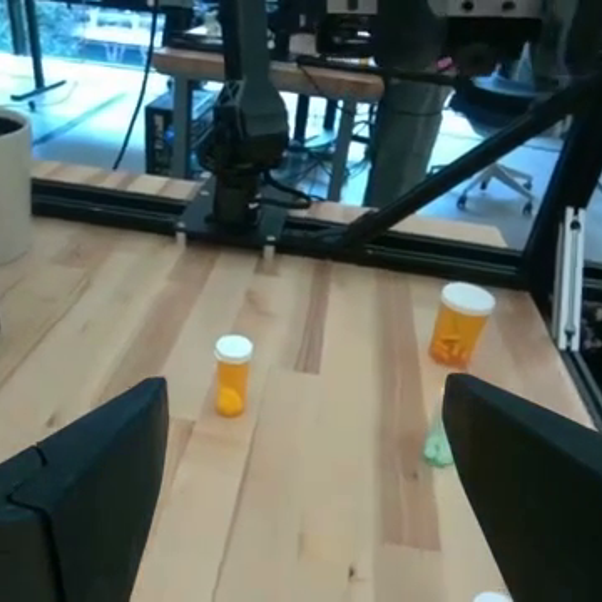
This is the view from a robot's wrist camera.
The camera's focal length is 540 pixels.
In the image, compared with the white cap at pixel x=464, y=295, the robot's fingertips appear lower.
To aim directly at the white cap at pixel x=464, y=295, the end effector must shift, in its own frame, down.
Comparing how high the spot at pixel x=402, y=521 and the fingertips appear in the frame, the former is lower.
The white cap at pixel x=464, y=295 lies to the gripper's right.
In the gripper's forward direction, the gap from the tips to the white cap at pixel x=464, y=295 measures 0.358 meters.
